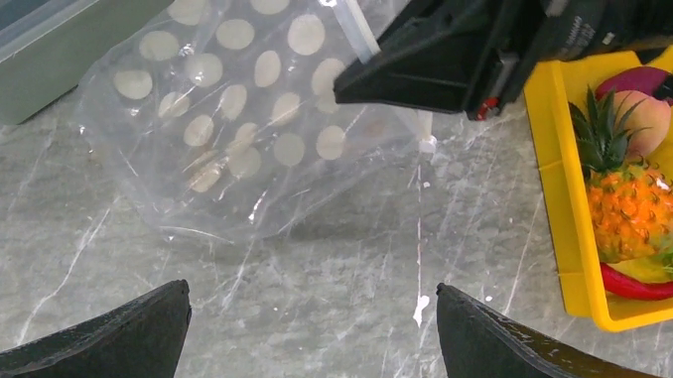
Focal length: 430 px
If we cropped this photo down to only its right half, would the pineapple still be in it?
Yes.
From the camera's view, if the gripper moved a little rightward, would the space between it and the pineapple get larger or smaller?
Smaller.
